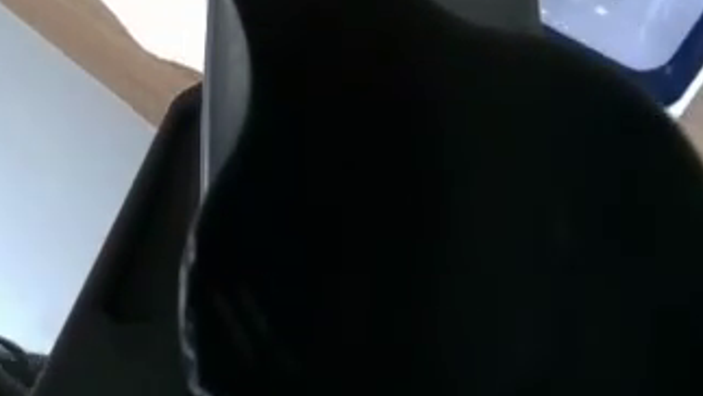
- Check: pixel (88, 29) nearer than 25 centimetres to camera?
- No.
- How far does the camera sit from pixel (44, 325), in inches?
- Maybe 55.0 inches.
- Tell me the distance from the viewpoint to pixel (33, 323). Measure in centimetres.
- 140.0 centimetres.
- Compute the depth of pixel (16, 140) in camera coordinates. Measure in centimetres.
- 137.4 centimetres.
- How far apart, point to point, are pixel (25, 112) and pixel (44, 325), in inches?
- Estimated: 17.1 inches.
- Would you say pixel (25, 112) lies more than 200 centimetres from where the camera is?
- No.
